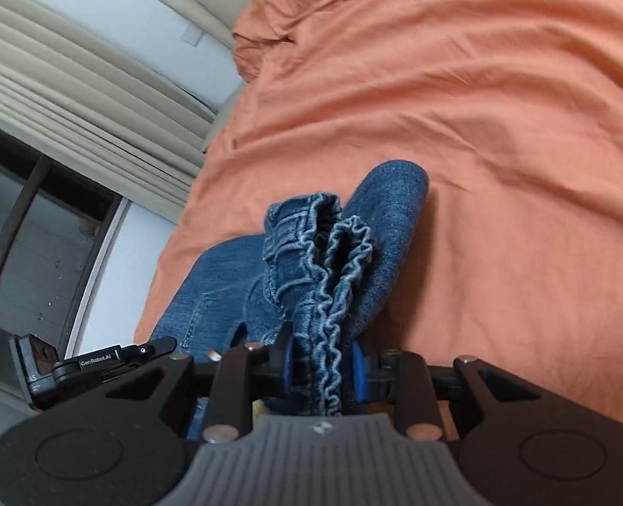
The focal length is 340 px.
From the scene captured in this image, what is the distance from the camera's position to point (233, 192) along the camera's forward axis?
0.48 meters

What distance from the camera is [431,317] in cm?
18.0

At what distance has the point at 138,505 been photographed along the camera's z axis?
0.04 meters

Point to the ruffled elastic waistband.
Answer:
(327, 273)

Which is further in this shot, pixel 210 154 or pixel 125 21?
pixel 125 21

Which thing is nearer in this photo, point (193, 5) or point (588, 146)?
point (588, 146)

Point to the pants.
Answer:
[388,227]

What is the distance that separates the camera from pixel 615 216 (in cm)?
11.3

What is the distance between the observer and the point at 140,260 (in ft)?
4.65

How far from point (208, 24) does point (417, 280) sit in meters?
1.38

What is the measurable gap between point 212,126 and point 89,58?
78.3cm

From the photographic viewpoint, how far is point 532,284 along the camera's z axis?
14.2 cm

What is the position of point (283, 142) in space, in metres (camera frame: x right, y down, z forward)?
(-0.032, -0.128, 0.387)

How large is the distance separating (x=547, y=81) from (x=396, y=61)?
175 mm

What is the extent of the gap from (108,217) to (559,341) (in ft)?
5.43

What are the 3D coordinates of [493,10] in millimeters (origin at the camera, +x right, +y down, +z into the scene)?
(154, -208, 211)

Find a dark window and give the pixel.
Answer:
[27, 241]

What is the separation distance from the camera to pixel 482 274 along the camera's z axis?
16.7 cm

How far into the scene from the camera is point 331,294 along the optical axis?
13.8 cm

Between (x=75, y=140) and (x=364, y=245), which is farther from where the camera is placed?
(x=75, y=140)
